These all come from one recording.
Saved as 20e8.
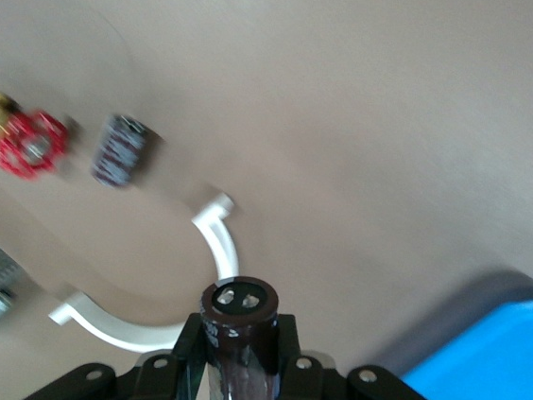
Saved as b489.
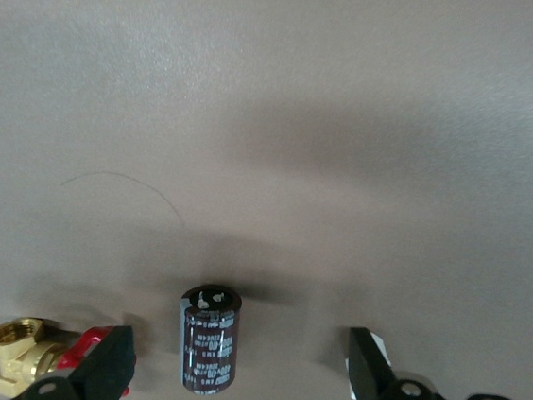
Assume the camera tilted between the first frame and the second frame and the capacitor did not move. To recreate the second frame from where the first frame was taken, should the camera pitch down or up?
Up

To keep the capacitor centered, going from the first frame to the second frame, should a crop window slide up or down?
Down

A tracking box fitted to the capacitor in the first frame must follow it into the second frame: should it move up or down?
Down

